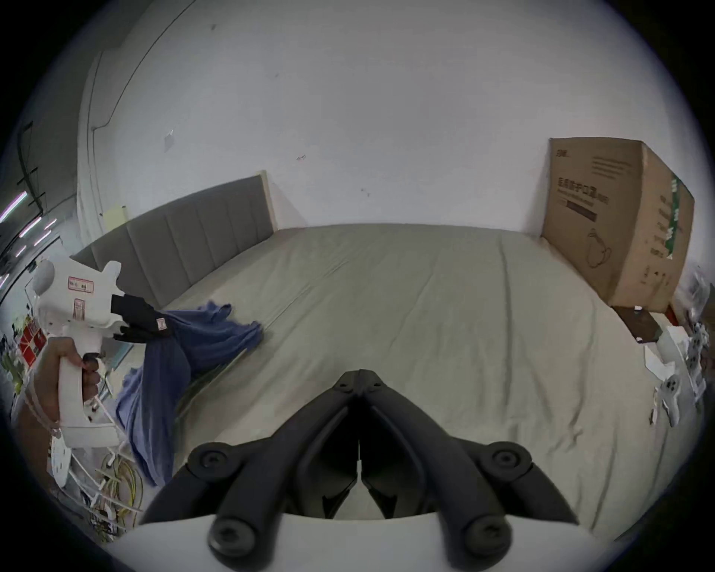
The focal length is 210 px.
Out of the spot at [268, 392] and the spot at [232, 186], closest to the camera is the spot at [268, 392].
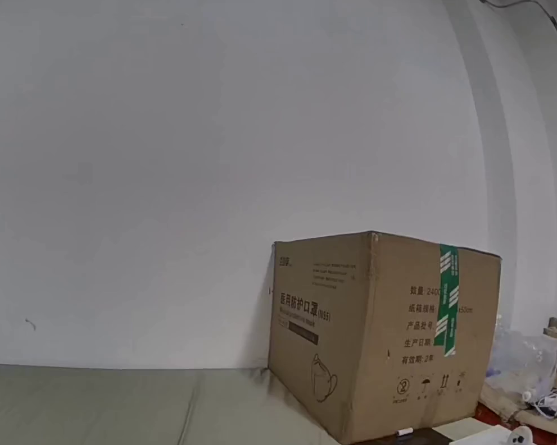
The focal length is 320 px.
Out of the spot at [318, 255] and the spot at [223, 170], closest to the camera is the spot at [318, 255].
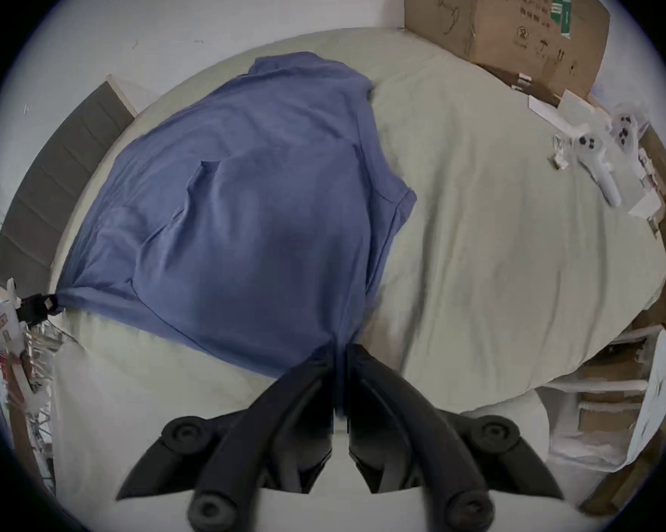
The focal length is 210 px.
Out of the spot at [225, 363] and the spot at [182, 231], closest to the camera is the spot at [225, 363].
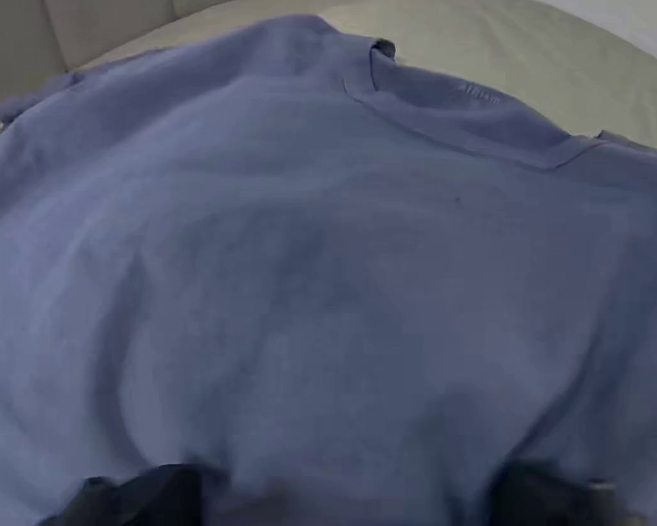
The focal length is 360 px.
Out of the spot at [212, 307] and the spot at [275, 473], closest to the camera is the spot at [275, 473].
